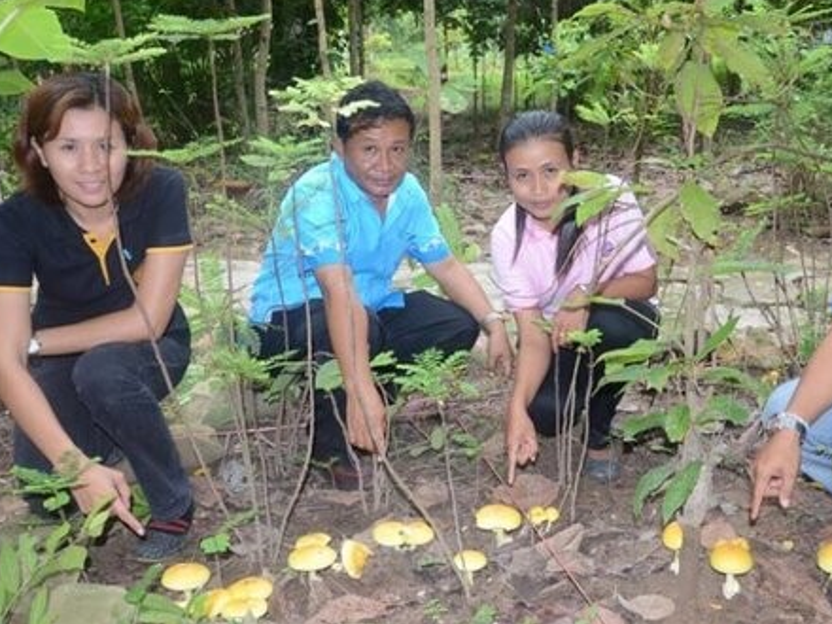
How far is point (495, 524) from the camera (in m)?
2.47
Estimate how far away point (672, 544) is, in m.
2.33
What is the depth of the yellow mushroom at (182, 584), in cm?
227.4
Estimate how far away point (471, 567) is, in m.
2.38
